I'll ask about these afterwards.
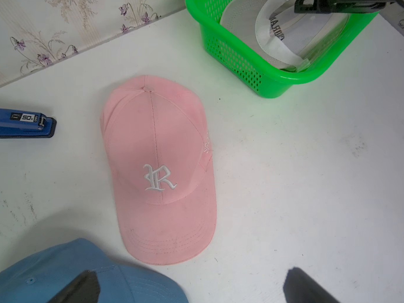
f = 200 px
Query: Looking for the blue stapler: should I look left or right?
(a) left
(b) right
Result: a
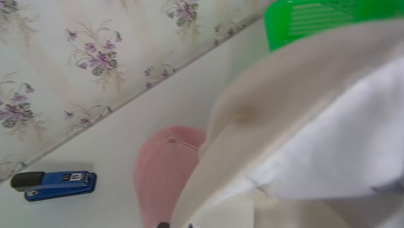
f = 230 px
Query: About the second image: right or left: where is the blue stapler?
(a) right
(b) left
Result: b
